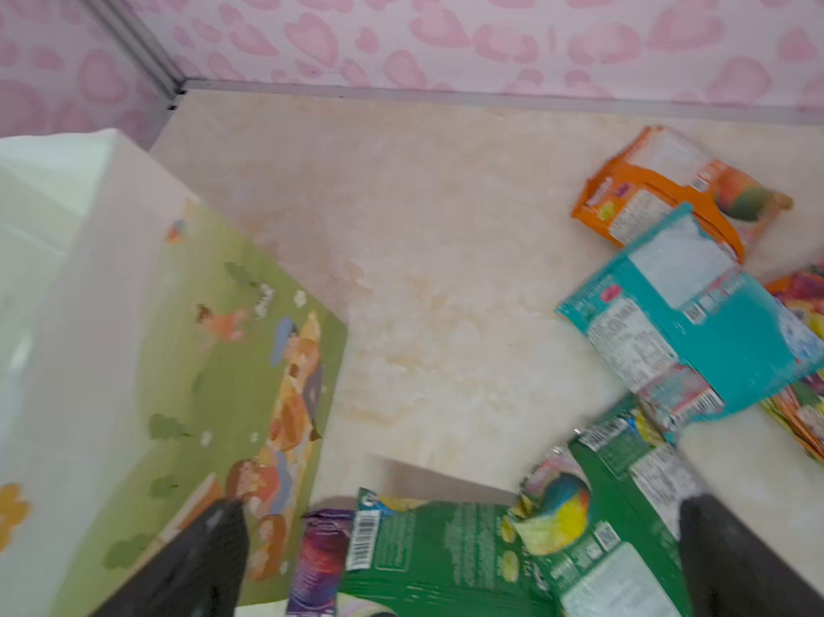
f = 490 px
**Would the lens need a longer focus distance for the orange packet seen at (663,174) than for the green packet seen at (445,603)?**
Yes

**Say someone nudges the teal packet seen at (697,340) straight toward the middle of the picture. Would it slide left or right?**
Left

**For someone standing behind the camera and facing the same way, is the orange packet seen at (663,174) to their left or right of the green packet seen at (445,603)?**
Right

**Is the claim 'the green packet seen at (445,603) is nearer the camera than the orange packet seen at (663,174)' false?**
No

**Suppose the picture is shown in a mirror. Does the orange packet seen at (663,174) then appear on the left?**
Yes

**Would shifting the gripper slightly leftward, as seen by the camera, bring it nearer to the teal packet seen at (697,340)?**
No

